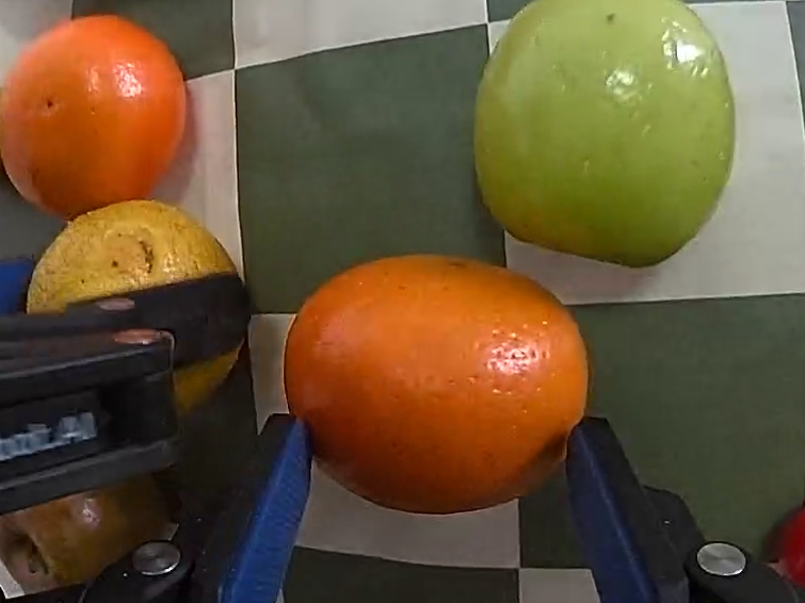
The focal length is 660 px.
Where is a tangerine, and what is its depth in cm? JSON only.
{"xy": [438, 378], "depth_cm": 10.7}
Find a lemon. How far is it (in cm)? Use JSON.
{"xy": [135, 244], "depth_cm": 14.7}
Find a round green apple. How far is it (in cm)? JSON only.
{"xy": [604, 95], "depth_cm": 11.0}
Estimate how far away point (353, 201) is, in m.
0.178
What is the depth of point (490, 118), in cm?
12.9
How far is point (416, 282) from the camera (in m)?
0.119
